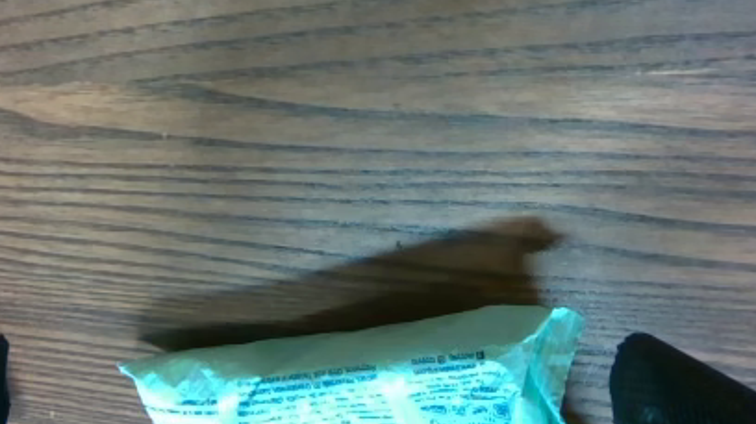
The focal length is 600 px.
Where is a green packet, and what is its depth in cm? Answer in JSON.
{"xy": [423, 397], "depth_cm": 13.9}
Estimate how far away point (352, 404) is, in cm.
14.4
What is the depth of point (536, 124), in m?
0.139
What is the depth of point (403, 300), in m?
0.162
